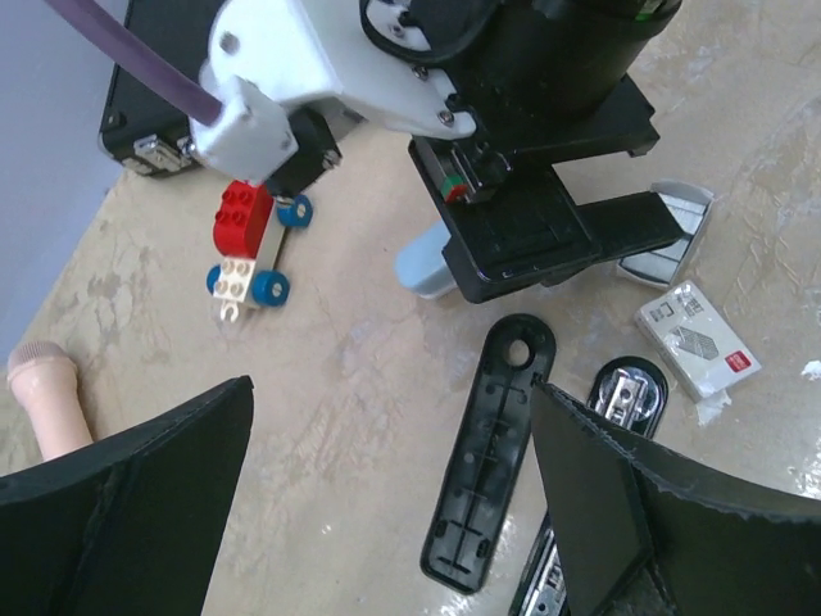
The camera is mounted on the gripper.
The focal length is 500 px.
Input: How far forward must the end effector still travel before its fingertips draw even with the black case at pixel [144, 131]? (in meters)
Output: 0.308 m
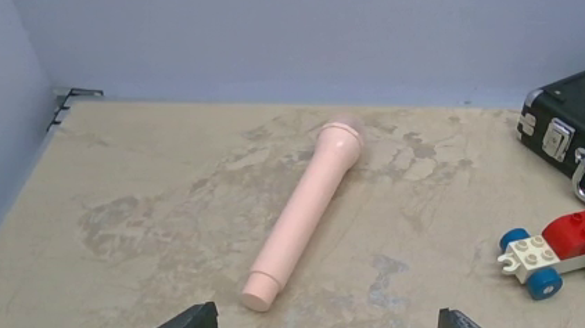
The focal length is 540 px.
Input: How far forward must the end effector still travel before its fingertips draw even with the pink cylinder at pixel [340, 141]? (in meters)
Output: 0.335 m
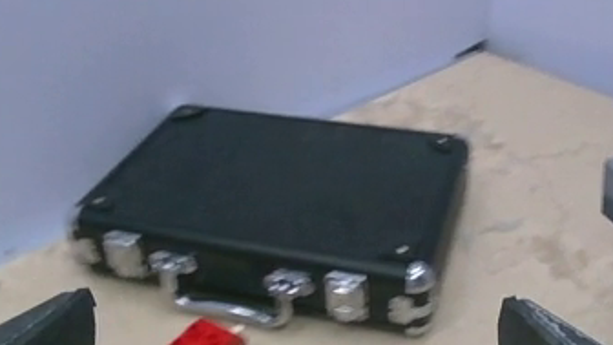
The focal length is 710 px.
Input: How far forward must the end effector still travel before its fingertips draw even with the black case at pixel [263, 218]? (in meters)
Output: 0.275 m
